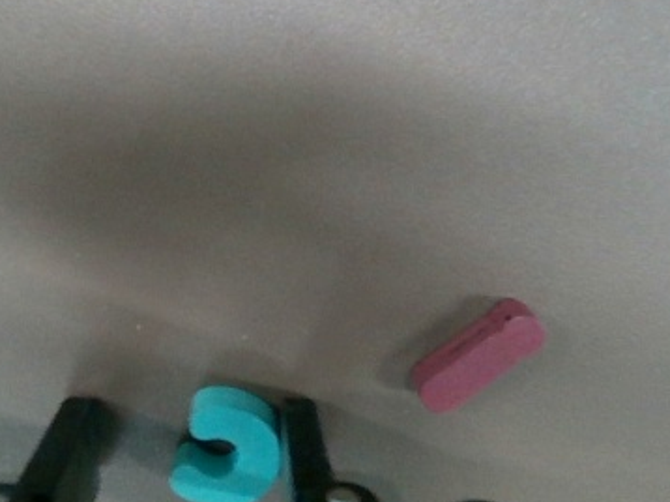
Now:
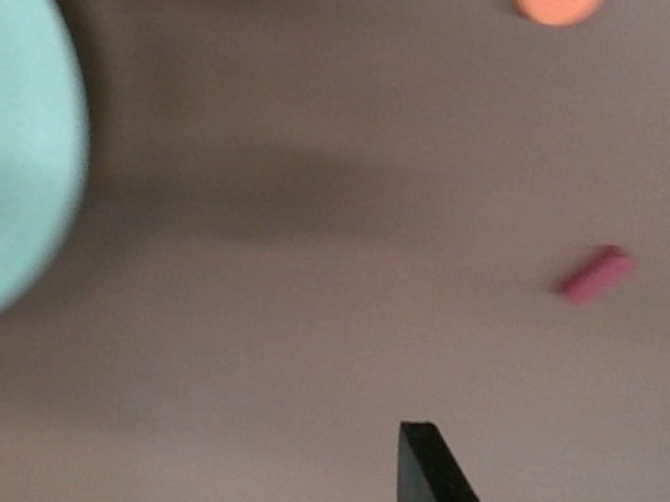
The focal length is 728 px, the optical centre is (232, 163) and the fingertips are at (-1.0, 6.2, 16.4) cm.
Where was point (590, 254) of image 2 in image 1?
[464, 315]
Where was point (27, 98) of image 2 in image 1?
out of view
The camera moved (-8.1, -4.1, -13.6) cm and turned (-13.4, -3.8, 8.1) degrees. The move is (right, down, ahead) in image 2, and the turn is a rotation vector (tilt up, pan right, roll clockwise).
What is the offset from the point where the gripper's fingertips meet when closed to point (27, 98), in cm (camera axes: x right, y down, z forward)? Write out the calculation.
Match in image 1: out of view, so can't triangulate
Estimated depth ~ 24.1 cm
Right of the camera = (x - centre x) * depth / focal length = (27 - 232) * 24.1 / 728 = -6.8 cm
Down from the camera = (y - centre y) * depth / focal length = (98 - 163) * 24.1 / 728 = -2.2 cm
Offset = (right, down, depth) - fingertips = (-6.8, -2.2, 24.1) - (-1.0, 6.2, 16.4) = (-5.8, -8.4, 7.7) cm
Between the fingers? no
